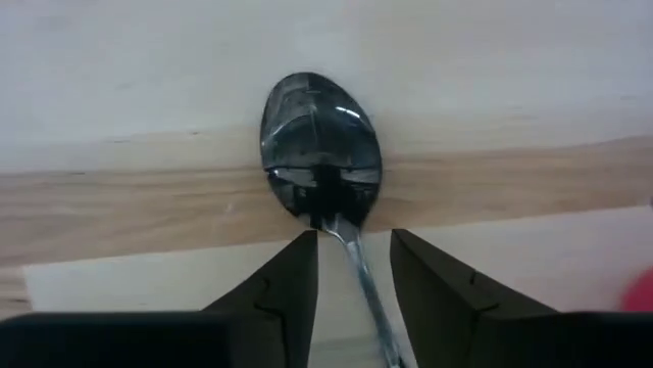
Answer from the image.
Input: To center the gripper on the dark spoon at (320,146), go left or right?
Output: Left.
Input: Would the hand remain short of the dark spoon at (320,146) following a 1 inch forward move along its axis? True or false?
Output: False.
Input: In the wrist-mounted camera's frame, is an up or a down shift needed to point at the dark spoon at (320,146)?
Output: Up.
